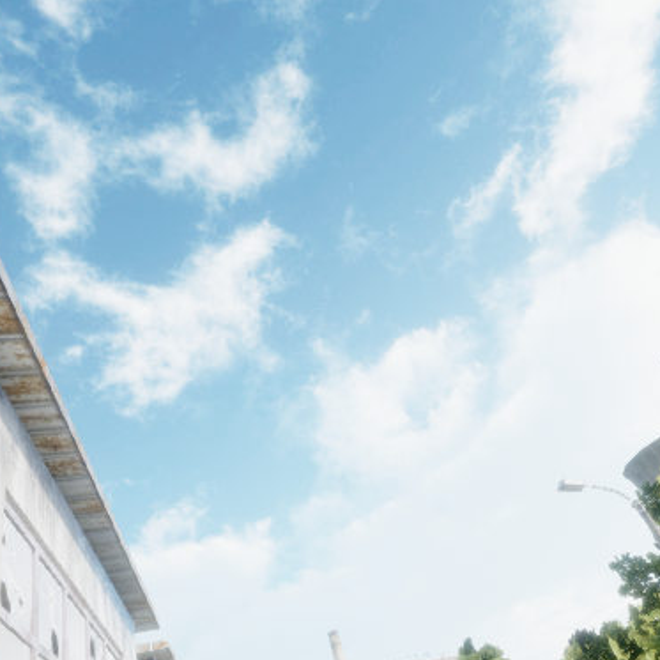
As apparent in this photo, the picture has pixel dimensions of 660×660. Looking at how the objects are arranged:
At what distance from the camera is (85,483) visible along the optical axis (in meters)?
6.96

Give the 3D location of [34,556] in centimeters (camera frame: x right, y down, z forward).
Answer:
(-297, 234, 569)

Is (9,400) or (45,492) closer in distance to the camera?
(9,400)

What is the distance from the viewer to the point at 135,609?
10093mm

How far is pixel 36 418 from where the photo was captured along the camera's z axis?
5975mm

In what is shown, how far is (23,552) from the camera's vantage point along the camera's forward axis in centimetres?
790

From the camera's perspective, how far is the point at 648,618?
748 inches

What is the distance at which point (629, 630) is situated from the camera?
28.0 m

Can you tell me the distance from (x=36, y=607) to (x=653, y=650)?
29.8m

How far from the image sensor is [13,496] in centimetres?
522

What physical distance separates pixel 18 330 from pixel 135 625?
8094mm

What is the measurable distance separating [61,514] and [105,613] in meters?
2.41

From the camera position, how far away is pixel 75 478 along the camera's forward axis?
22.4ft

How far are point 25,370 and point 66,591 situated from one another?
9.52ft

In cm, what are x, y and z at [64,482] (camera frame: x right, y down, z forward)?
(-317, 189, 686)

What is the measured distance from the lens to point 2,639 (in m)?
9.89

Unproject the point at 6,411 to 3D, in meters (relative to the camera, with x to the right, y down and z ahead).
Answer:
(-3.05, 0.83, 5.56)

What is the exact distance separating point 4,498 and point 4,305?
5.72 ft

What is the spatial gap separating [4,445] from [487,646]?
140ft
